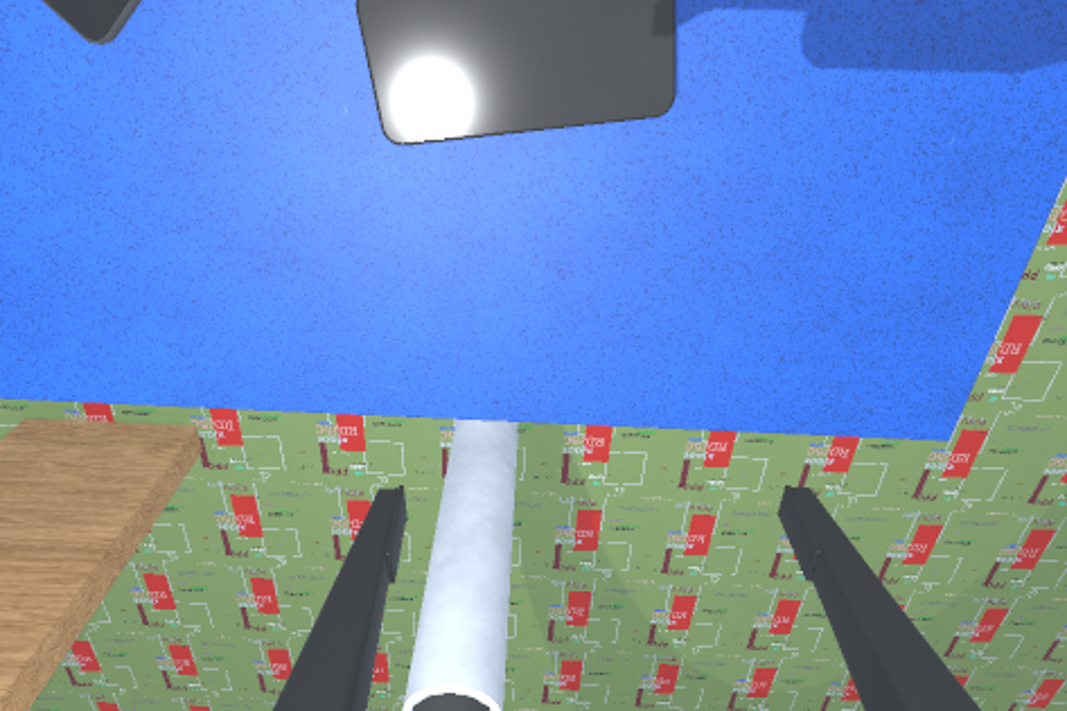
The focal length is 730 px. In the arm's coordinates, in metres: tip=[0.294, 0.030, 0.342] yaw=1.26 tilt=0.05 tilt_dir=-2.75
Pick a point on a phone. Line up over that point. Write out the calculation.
Phone: pixel (515, 62)
Spot straight below the gripper: (563, 155)
Offset right in the image ≈ -0.025 m
Offset up in the image ≈ 0.046 m
Image right, in the arm's axes = (cos(yaw), sin(yaw)) = (cos(1.26), sin(1.26)) = (0.306, 0.952)
Image up, in the arm's axes = (-sin(yaw), cos(yaw)) = (-0.952, 0.306)
Move = offset right × image right + offset up × image up = -0.025 × (0.306, 0.952) + 0.046 × (-0.952, 0.306) = (-0.051, -0.010) m
New position = tip + move = (0.294, 0.030) + (-0.051, -0.010) = (0.243, 0.020) m
Distance to move = √((-0.051)² + (-0.010)²) = 0.052 m
Already lined up (within 0.02 m)? 0.052 ≥ 0.02, so no
